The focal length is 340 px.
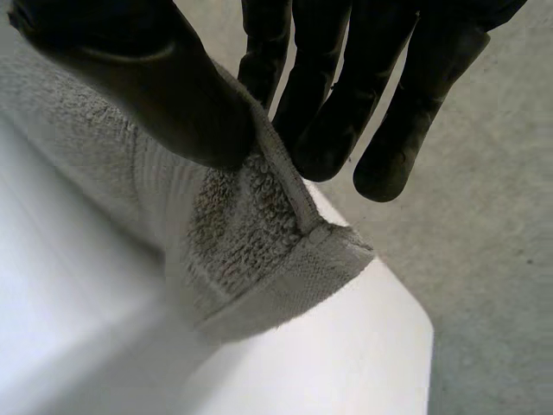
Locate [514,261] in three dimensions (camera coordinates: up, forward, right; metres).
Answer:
(-0.103, 0.612, 0.437)

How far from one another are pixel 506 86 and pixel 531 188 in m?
0.18

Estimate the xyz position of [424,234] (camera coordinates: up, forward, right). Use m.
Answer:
(-0.060, 0.672, 0.299)

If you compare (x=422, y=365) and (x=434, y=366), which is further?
(x=434, y=366)

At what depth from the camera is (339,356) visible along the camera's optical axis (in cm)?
45.3

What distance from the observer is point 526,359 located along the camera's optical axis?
25.13 inches

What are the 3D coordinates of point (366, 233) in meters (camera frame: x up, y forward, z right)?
(-0.062, 0.728, 0.199)

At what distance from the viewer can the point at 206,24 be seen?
784mm

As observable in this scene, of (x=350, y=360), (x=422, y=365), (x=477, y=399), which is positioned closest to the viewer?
(x=350, y=360)

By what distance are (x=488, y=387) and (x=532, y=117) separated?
0.53 m

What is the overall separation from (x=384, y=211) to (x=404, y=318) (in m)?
0.21

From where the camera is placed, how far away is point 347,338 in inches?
19.11

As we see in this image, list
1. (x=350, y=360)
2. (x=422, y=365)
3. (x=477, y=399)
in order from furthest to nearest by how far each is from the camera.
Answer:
(x=477, y=399), (x=422, y=365), (x=350, y=360)

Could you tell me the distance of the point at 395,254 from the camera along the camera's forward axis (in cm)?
70.8

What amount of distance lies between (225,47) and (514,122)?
596 mm

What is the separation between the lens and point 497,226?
61.1 cm

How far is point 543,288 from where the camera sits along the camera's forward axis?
599 mm

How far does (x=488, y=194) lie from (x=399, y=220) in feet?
0.53

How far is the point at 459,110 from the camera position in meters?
0.60

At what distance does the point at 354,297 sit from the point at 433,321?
0.26 metres

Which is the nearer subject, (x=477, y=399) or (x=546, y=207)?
(x=546, y=207)

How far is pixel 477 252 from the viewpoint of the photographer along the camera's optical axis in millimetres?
636
